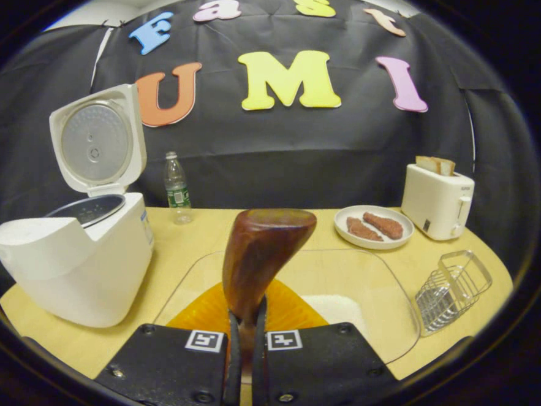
**How far away from the viewer does the point at (142, 303) sit? (in cm) Roughly is fine.**
22 cm.

**What's the distance to the point at (134, 207) from the camera position? (in cm) Roughly is fine.**
26 cm.

**Would the point at (410, 204) be more than 29 cm from the camera in this shot?**
Yep.

**Can you tell me whether the point at (336, 239) or the point at (189, 111) is closer to the camera?**
The point at (336, 239).

**Please report the distance between the lens and the point at (322, 295). (in cm) Roughly is fine.**
27 cm.

**What's the distance to the point at (176, 259) from the camera position? (in cm) Roughly is fine.**
36 cm.

